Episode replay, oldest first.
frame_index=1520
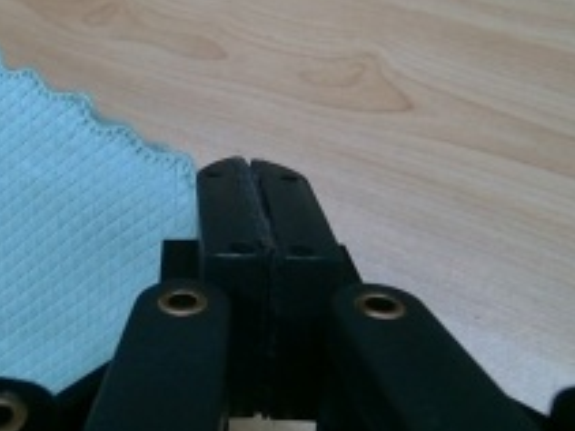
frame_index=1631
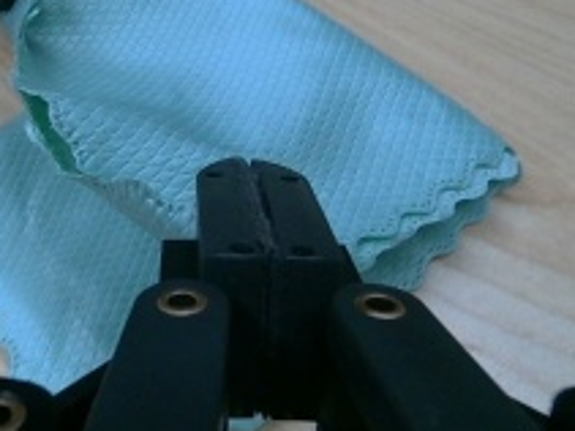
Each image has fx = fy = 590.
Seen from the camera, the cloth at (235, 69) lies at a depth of 146 millimetres.
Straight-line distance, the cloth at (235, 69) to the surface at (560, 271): 94 millimetres.
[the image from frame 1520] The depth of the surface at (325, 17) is 217 millimetres.
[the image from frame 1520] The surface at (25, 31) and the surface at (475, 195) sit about 179 millimetres from each other.
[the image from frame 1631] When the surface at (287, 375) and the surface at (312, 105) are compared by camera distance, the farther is the surface at (312, 105).
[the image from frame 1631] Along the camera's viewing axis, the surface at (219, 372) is 60 millimetres out.
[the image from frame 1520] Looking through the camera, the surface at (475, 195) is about 177 millimetres away.
